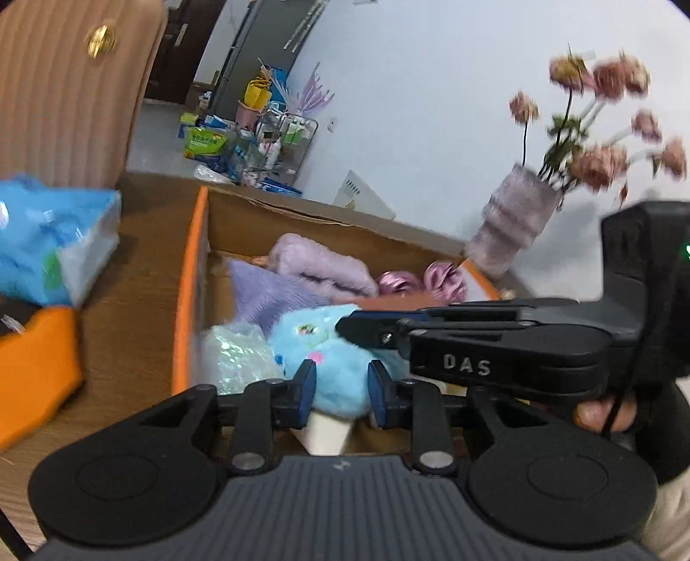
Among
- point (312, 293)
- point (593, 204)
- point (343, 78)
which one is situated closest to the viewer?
point (312, 293)

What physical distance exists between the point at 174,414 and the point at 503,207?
0.640 metres

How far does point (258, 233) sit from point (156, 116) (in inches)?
141.03

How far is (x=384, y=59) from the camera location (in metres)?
1.305

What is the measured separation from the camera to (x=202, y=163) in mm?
2192

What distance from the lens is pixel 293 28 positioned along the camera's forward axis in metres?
1.999

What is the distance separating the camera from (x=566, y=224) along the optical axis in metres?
0.660

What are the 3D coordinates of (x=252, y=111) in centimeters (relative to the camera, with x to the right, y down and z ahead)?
(-68.2, -130.7, 207.1)

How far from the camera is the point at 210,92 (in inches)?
110.27

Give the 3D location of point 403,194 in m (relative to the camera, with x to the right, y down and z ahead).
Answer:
(0.225, -0.356, 1.182)

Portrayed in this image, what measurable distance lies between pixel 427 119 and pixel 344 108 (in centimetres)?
64.7

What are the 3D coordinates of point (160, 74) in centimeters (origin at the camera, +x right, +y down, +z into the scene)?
(-230.6, -268.2, 290.1)

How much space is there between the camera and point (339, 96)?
1.604 meters

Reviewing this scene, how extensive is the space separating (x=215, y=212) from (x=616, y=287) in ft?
0.977

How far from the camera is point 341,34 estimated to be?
1.654 meters

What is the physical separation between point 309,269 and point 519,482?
0.810 feet

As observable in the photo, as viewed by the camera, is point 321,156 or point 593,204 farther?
point 321,156

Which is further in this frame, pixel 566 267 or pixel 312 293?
pixel 566 267

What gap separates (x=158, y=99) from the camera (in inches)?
122.70

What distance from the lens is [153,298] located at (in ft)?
0.726

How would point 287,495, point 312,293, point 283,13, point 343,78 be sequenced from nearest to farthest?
point 287,495 < point 312,293 < point 343,78 < point 283,13

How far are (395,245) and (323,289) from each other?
0.365 feet

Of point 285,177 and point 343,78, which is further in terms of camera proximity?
point 285,177
